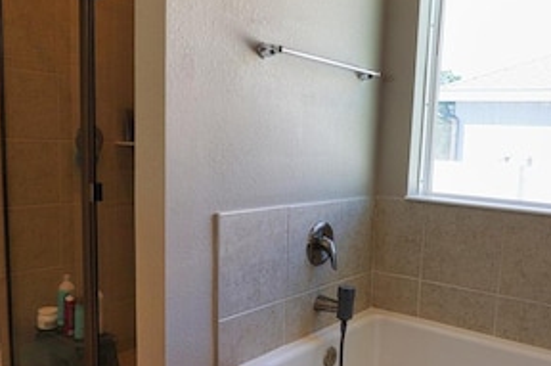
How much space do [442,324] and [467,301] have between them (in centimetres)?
15

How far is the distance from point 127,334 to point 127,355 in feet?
0.30

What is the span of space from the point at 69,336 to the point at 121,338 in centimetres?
34

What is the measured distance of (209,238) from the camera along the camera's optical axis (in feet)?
5.19

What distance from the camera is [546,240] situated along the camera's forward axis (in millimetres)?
1898

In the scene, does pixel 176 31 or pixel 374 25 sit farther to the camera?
pixel 374 25

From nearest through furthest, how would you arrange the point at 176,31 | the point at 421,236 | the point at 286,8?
the point at 176,31 < the point at 286,8 < the point at 421,236

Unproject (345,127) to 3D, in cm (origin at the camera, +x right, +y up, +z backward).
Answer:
(28, 21, -211)

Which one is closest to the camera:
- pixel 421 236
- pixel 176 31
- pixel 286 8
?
pixel 176 31

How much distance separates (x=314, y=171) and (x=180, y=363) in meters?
0.82

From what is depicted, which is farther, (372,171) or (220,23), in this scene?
(372,171)

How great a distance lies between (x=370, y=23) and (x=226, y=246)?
1149 mm

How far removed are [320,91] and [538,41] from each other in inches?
33.8

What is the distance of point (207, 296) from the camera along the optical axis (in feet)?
5.23

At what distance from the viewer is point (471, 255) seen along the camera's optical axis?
81.6 inches

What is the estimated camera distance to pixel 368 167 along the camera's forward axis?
2.29 meters

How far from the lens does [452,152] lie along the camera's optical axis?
2.21 m

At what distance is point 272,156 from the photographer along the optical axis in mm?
1774

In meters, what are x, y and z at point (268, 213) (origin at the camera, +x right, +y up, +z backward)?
(-0.01, -0.10, -1.76)

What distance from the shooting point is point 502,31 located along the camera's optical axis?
2.08 meters

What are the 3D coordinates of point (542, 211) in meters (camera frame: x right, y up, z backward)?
(1.00, -0.11, -1.91)

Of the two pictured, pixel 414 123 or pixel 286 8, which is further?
pixel 414 123

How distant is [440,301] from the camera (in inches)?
84.7
